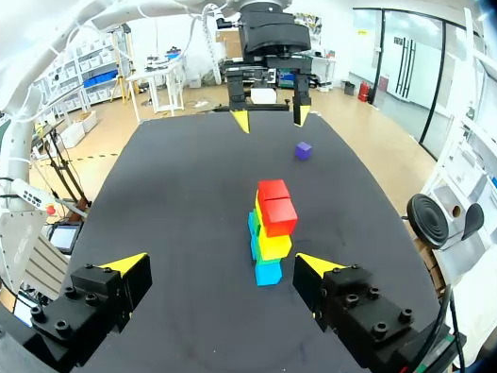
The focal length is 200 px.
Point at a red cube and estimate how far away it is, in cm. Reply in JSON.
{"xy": [278, 212], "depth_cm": 20.3}
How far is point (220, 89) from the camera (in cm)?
352.2
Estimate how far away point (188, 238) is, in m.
0.32
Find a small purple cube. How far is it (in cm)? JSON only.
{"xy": [304, 148], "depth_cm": 45.8}
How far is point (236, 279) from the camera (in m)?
0.26
